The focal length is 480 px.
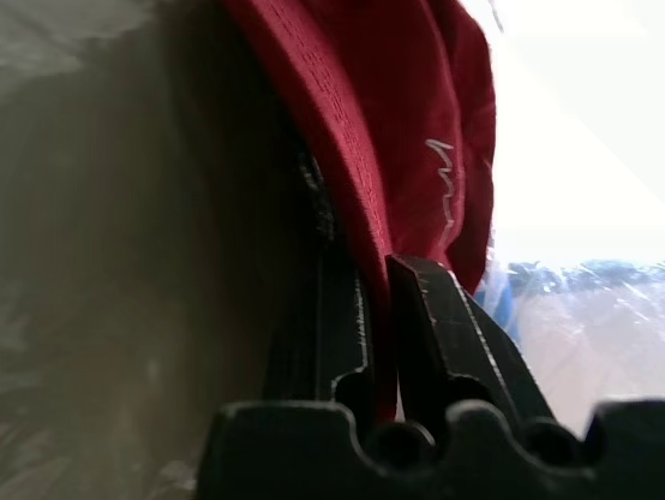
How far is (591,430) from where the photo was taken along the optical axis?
0.193 feet

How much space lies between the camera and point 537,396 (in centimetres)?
6.2

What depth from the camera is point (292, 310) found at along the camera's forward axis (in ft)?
0.235

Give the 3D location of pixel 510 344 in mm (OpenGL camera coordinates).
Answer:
(26, -14, -68)

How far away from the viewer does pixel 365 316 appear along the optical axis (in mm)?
69

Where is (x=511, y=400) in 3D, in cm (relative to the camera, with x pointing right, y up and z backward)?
(2.3, -1.9, -6.1)

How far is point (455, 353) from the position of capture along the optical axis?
0.212ft

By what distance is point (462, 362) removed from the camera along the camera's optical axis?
64mm

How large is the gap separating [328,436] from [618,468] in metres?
0.032

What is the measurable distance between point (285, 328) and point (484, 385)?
0.094 ft

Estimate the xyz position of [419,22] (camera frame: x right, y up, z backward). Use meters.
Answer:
(0.028, 0.072, -0.149)

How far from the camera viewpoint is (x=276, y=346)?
6.7 cm

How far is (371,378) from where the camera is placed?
65 millimetres

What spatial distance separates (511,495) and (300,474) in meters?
0.023

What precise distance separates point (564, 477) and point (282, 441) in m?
0.031

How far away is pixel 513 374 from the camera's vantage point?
63 mm

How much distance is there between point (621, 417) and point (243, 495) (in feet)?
0.150
